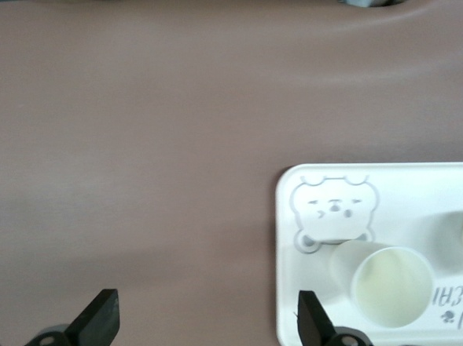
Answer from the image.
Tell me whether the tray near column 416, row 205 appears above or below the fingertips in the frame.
Above
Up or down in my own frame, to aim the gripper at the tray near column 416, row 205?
Up
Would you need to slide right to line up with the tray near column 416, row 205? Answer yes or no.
Yes
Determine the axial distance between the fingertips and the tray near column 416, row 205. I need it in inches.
Approx. 7.7 inches
